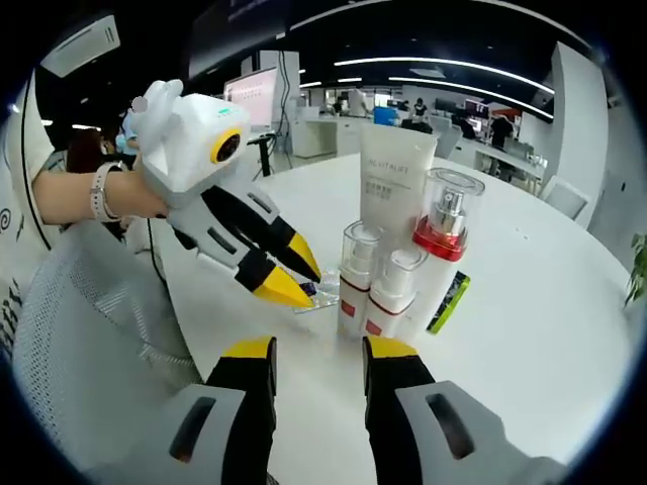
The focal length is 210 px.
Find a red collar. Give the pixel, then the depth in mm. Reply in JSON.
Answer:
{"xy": [443, 236], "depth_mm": 119}

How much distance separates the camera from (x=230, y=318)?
0.741 feet

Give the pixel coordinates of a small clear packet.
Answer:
[314, 293]

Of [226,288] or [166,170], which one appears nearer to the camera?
[166,170]

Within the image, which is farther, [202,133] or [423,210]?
[423,210]

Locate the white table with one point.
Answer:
(537, 304)

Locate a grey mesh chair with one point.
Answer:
(80, 333)

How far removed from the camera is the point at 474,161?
168.8 cm

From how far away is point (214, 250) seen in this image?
0.137 metres

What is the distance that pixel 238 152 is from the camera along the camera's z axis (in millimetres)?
136

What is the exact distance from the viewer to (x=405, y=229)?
0.481ft

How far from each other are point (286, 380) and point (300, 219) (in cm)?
29.5

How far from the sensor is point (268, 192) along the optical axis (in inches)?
20.84

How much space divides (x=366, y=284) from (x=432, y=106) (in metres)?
5.449

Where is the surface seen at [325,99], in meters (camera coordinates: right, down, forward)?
(0.113, -3.597, 4.487)

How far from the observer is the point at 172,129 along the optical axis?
0.093m

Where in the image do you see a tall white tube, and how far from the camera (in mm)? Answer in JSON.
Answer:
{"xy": [392, 187], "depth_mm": 141}

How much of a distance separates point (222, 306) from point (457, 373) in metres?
0.279

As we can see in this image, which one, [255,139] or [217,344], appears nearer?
[217,344]

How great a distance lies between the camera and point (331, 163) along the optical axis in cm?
75.3

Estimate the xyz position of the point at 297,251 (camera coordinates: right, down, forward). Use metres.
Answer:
(-0.020, 0.007, 0.188)

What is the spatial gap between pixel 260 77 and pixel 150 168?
2.355ft
